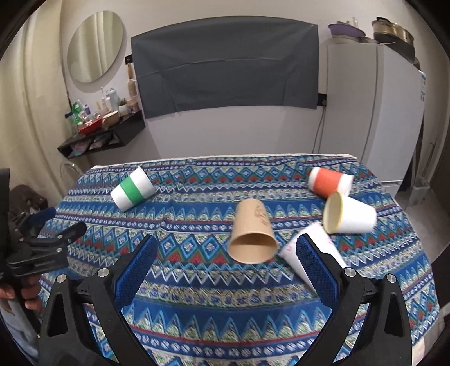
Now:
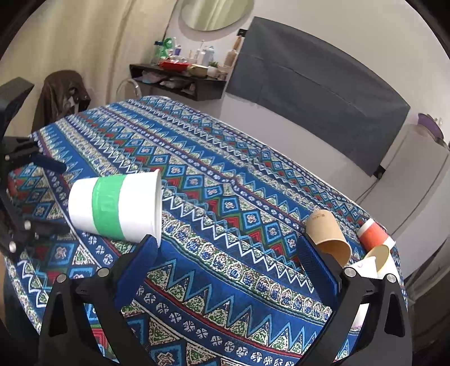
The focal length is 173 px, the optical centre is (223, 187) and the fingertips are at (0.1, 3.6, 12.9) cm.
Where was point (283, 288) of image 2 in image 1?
[234, 292]
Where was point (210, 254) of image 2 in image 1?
[167, 293]
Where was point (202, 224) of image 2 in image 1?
[153, 274]
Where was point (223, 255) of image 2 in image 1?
[176, 288]
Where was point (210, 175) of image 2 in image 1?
[146, 228]
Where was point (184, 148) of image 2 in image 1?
[122, 214]
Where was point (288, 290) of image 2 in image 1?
[240, 291]
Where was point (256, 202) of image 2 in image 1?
[188, 228]
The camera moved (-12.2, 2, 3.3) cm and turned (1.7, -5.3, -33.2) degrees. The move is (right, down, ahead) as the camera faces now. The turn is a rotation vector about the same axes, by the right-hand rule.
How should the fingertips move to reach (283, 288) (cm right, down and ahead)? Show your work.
In image 1: (234, 292)
Lens distortion: too large to triangulate
Depth ≈ 17.2 cm
Right of the camera ≈ 7.1 cm
Down from the camera ≈ 12.0 cm
From the fingertips = (right, down, depth) - fingertips = (7.1, 12.0, 17.2) - (0.1, 3.6, 12.9) = (7.0, 8.4, 4.3) cm
Would the fingertips close on that exact spot? no
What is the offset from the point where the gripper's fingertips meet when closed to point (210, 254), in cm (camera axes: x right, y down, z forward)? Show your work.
In image 1: (167, 293)
Lens distortion: too large to triangulate
Depth ≈ 18.1 cm
Right of the camera ≈ -1.5 cm
Down from the camera ≈ 7.4 cm
From the fingertips = (right, down, depth) - fingertips = (-1.5, 7.4, 18.1) - (0.1, 3.6, 12.9) = (-1.6, 3.8, 5.2) cm
Would the fingertips close on that exact spot? no
